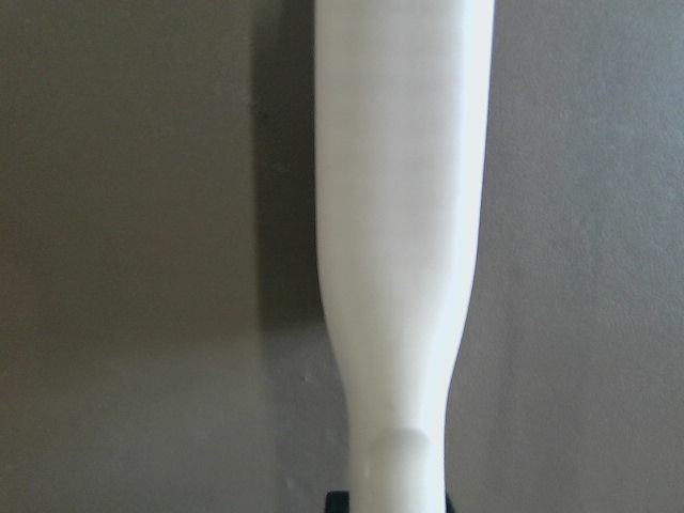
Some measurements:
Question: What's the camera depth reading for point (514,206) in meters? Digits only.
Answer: 0.176

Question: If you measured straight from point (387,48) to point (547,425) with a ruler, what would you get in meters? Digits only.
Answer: 0.148

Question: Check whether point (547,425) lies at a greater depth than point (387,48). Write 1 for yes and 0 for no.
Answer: 1

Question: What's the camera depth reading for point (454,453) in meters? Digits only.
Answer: 0.186

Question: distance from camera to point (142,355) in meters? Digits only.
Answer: 0.172

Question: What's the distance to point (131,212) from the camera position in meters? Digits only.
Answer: 0.166

